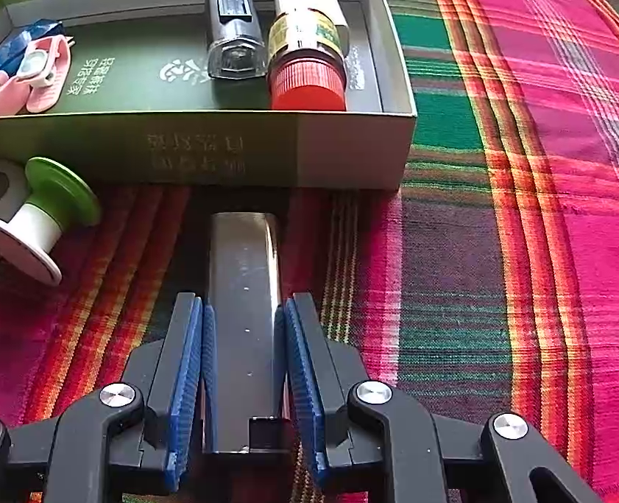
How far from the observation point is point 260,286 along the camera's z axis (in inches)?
4.89

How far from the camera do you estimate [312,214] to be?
15.6cm

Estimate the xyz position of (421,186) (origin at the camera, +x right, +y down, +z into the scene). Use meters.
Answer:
(0.042, -0.023, 0.162)

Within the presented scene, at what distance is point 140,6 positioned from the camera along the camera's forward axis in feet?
0.75

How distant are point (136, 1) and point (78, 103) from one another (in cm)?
9.1

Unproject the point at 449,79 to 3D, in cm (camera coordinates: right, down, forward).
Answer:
(6.9, -7.9, 19.9)

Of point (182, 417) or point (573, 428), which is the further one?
point (573, 428)

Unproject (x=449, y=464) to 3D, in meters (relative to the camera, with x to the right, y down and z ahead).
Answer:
(0.026, 0.038, 0.072)

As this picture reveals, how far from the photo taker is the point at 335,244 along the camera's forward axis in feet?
0.49

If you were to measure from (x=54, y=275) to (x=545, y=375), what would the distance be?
155 millimetres

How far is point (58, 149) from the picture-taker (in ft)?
0.47

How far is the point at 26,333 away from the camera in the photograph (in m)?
0.13

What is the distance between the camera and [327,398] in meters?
0.08

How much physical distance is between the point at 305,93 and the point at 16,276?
0.12 meters

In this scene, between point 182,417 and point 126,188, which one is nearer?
point 182,417

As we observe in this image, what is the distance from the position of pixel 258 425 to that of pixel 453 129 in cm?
14.1

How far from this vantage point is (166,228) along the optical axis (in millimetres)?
151

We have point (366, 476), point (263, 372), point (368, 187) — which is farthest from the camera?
point (368, 187)

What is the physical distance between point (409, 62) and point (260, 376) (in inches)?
6.62

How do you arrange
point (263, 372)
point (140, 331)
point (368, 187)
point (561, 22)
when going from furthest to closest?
point (561, 22), point (368, 187), point (140, 331), point (263, 372)

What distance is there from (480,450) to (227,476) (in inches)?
2.64

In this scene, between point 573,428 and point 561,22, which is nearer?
point 573,428

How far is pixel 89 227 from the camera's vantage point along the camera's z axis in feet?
0.49
